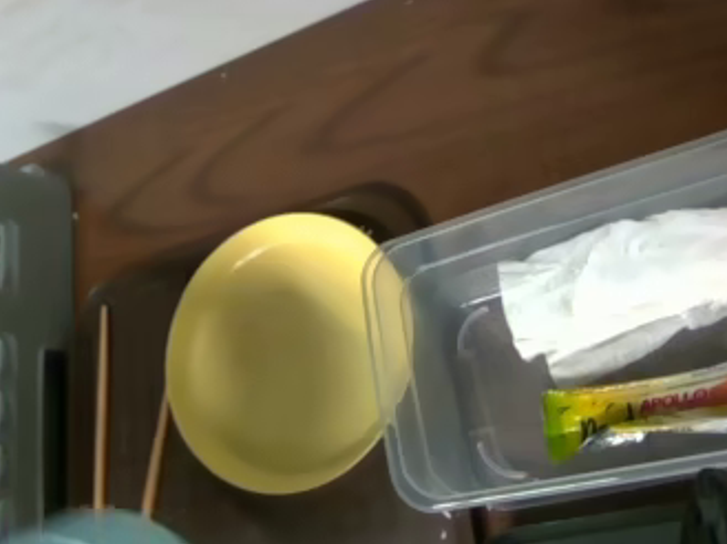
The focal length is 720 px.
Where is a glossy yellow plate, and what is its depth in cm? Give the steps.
Location: (275, 412)
Edges: (267, 220), (277, 492)
Size in the image = √((277 − 267)² + (492 − 220)²) = 272 px
Physical size ≈ 18.8 cm
Depth = focal length × physical size ÷ size in the image = 720 × 18.8 ÷ 272 = 49.8 cm
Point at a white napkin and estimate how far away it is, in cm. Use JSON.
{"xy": [652, 277], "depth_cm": 37.0}
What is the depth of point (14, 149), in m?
0.680
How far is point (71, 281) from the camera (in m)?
0.610
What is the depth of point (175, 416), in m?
0.497
